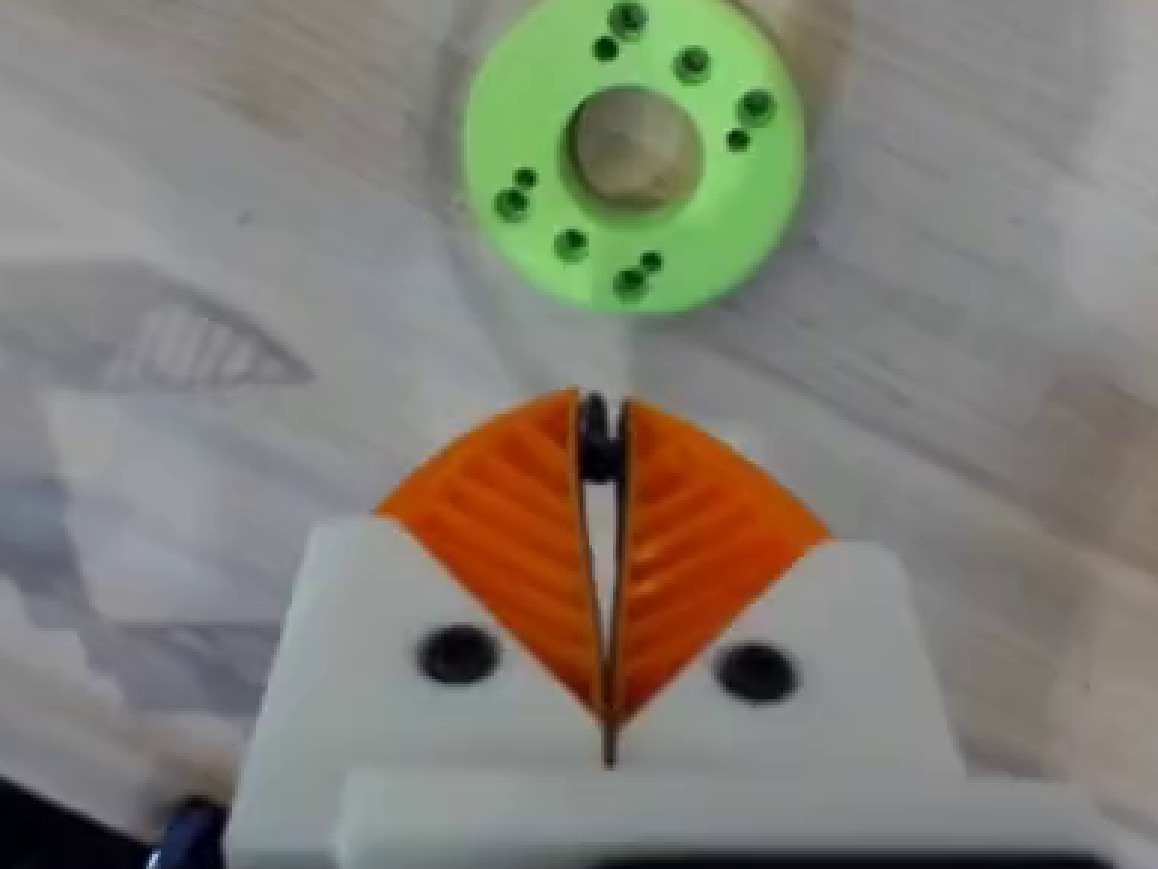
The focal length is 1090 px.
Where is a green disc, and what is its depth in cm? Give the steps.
Pixel: (641, 31)
Edges: (465, 145), (802, 145)
Size in the image = 802 - 465 = 337 px
True size ≈ 8.7 cm
Distance from the camera = focal length * true size / size in the image = 1090 * 8.7 / 337 = 28.1 cm
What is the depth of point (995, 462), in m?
0.327
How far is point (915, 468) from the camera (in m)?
0.331
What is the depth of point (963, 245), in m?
0.300
